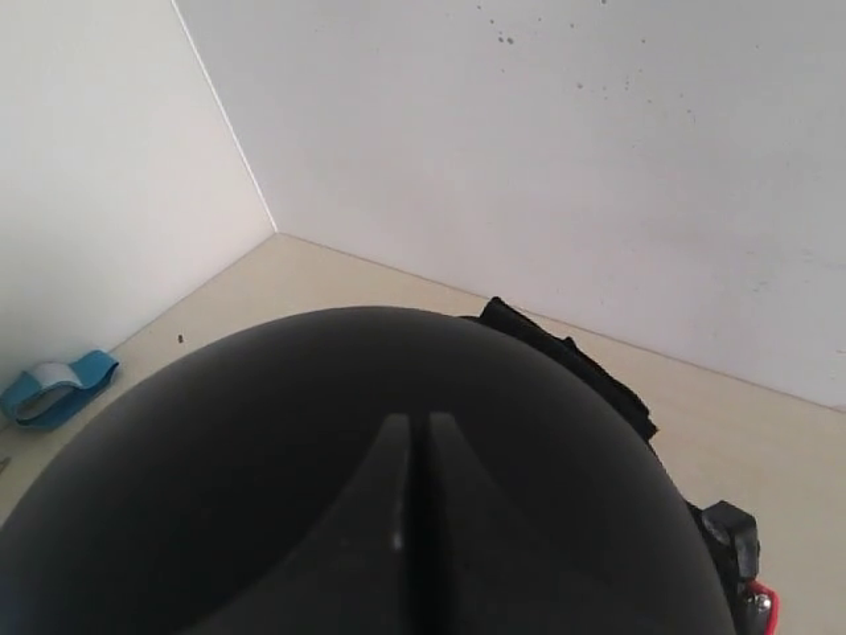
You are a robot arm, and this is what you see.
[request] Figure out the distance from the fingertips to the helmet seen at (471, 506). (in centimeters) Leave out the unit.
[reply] 3.5
